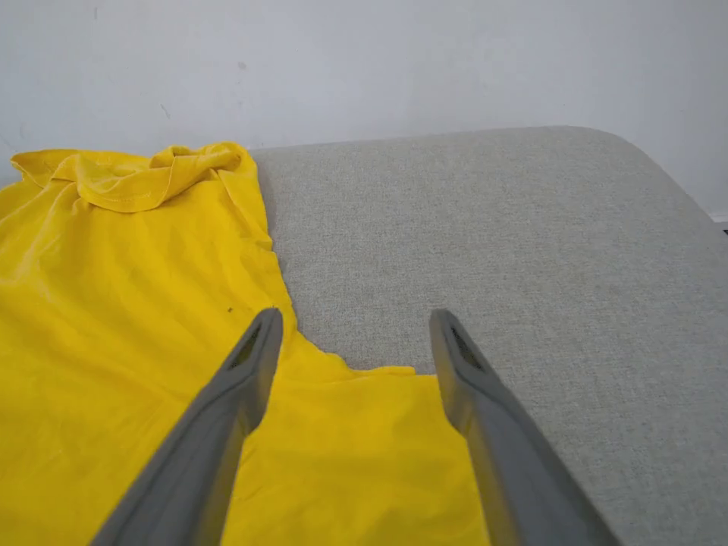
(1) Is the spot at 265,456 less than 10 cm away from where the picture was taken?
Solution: no
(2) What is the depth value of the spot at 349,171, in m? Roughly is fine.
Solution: approx. 0.37 m
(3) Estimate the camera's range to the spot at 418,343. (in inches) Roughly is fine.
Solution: approx. 9 in
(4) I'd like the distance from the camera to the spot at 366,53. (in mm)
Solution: approx. 479 mm
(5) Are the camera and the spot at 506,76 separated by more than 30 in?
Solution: no
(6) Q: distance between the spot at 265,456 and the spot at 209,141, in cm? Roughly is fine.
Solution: approx. 51 cm
